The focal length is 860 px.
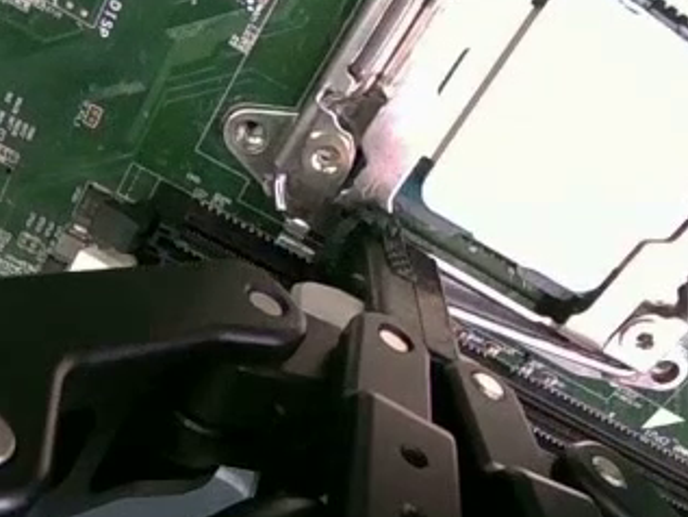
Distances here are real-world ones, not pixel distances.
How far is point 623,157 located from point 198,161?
0.07 meters

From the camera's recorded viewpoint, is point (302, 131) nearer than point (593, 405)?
Yes

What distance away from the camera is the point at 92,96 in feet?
0.49

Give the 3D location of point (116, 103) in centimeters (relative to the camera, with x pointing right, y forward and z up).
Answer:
(-3.9, 15.0, 2.7)

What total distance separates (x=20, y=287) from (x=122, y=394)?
0.052 feet

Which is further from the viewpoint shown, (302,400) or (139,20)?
(139,20)

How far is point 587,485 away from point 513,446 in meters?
0.01

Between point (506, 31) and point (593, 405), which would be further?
point (593, 405)

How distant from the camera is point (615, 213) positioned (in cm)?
15.1

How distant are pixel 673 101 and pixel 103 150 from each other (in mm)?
96

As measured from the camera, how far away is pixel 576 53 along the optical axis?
137 mm

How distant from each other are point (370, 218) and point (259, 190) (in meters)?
0.02

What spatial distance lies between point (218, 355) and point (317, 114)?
0.185 ft

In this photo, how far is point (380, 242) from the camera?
15.0 centimetres

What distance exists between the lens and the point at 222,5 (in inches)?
5.62

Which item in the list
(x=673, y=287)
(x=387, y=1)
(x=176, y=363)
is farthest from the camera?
(x=673, y=287)

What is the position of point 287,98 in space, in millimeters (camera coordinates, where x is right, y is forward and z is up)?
(-10, 150, 27)

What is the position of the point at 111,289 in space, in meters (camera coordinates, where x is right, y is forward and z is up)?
(-0.027, 0.099, -0.004)

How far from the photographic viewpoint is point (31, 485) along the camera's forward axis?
6.9 centimetres

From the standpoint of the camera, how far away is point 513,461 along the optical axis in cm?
10.7

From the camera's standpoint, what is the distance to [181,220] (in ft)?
0.50

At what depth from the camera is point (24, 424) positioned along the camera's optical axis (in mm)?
74

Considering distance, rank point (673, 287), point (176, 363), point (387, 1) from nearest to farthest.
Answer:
point (176, 363) < point (387, 1) < point (673, 287)
